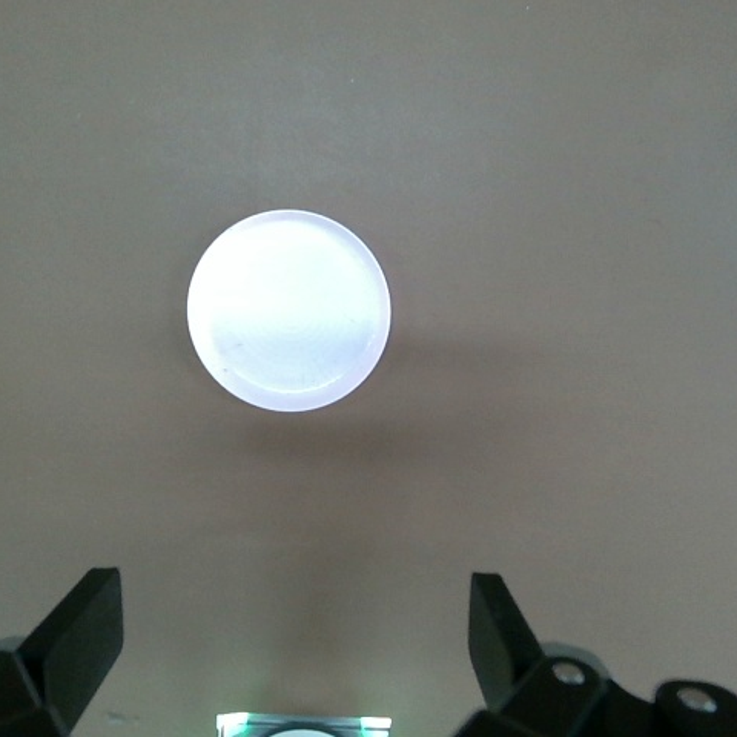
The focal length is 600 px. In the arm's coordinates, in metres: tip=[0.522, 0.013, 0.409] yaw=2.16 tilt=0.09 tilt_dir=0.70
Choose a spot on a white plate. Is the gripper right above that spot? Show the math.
White plate: at (289, 309)
Where the gripper would land: (319, 345)
Offset right in the picture ≈ -0.027 m
Offset up in the picture ≈ 0.035 m
Picture right, in the arm's axes = (cos(yaw), sin(yaw)) = (cos(2.16), sin(2.16)) = (-0.556, 0.831)
Picture up, in the arm's axes = (-sin(yaw), cos(yaw)) = (-0.831, -0.556)
Move = offset right × picture right + offset up × picture up = -0.027 × (-0.556, 0.831) + 0.035 × (-0.831, -0.556) = (-0.014, -0.042) m
Target = tip + move = (0.522, 0.013) + (-0.014, -0.042) = (0.508, -0.029) m
Length of the move = √((-0.014)² + (-0.042)²) = 0.044 m
Lined up (within 0.02 m)? 0.044 ≥ 0.02, so no
